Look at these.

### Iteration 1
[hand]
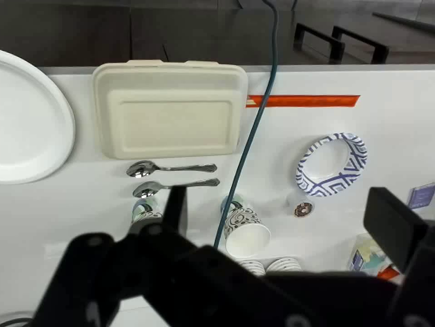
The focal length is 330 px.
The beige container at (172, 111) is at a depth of 473 millimetres.
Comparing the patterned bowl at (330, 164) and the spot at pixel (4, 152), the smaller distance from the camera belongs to the spot at pixel (4, 152).

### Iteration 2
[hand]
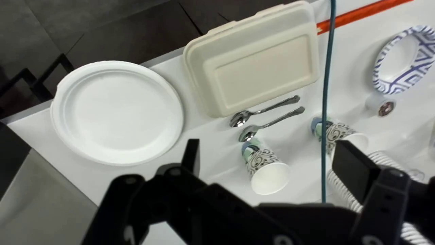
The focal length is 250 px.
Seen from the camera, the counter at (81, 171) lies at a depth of 518 millimetres.
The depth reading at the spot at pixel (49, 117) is 439 millimetres.
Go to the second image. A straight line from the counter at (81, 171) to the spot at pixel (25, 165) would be 108 millimetres long.
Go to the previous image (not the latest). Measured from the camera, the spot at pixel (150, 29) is 833 millimetres away.

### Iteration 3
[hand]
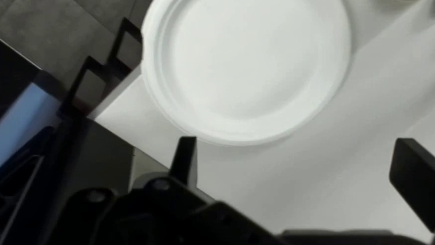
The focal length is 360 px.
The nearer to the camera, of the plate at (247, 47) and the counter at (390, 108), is the plate.
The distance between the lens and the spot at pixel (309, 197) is 526 millimetres.
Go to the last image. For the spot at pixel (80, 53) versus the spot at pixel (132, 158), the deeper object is the spot at pixel (80, 53).
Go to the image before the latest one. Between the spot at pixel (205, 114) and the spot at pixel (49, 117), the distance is 279 millimetres.

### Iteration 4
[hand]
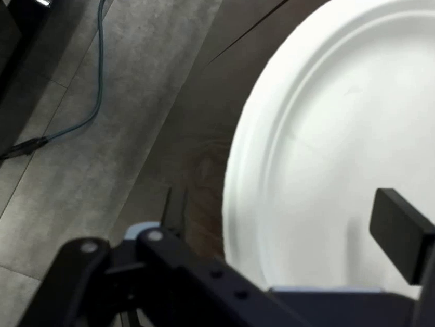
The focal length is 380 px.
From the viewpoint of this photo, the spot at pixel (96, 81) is 940 millimetres away.
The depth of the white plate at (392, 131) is 193 millimetres.
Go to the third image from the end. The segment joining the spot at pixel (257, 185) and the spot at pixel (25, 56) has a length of 1191 millimetres.
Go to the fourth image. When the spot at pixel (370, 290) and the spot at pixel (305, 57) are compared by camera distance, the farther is the spot at pixel (305, 57).
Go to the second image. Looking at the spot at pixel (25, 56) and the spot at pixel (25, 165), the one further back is the spot at pixel (25, 56).
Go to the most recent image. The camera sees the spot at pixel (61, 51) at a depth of 914 millimetres.
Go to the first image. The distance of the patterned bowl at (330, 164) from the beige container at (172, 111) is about 373 millimetres.
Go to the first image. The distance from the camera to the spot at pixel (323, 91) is 590 millimetres.
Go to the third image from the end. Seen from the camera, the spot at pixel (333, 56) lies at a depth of 505 millimetres.
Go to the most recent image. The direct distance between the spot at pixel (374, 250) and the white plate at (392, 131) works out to 60 millimetres.
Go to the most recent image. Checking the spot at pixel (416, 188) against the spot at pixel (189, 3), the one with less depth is the spot at pixel (416, 188).
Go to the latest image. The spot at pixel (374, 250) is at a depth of 189 millimetres.
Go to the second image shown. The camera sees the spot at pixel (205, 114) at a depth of 509 millimetres.
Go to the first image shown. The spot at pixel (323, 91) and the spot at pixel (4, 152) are 541 millimetres apart.
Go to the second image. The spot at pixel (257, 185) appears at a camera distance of 496 millimetres.
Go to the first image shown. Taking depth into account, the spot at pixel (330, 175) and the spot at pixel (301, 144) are 112 millimetres apart.
